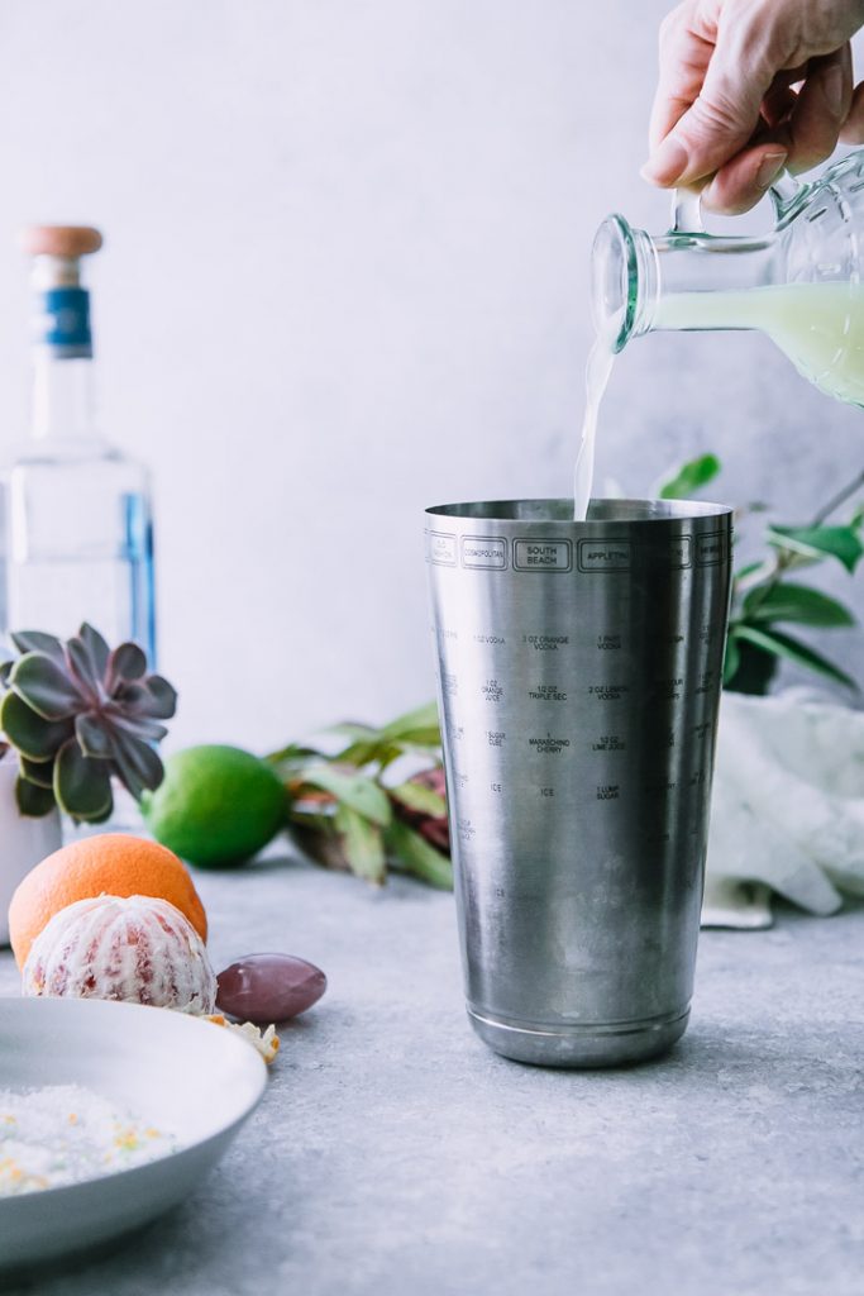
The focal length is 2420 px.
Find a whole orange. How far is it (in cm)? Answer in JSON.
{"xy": [100, 878], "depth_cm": 81.9}
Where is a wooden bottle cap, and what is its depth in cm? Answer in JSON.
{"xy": [60, 239], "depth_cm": 105.7}
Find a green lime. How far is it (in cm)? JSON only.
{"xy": [215, 805], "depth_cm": 101.8}
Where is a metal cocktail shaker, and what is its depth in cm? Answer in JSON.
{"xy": [578, 761], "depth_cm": 75.5}
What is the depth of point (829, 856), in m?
0.969
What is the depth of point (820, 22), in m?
0.810
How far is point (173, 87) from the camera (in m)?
1.226
